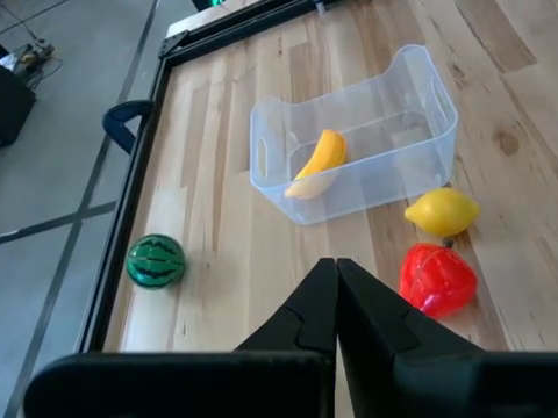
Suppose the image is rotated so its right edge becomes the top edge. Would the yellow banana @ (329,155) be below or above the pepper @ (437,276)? below
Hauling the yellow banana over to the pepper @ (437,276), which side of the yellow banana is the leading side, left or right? right
